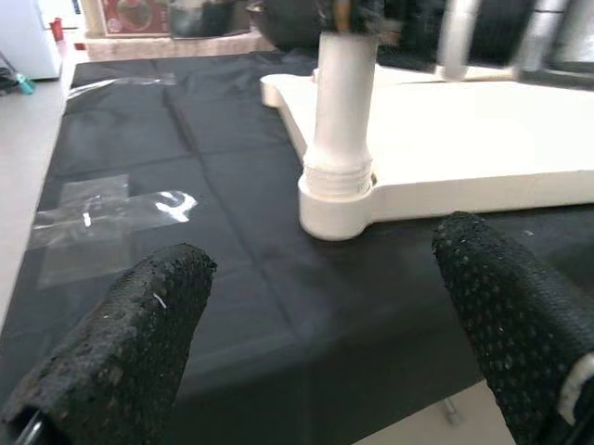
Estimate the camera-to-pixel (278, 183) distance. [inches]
14.0
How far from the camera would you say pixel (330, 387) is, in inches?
8.6
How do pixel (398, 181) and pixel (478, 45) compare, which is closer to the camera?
pixel (478, 45)
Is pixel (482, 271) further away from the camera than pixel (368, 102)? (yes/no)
no
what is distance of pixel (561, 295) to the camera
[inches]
2.5
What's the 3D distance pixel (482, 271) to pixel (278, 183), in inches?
11.2
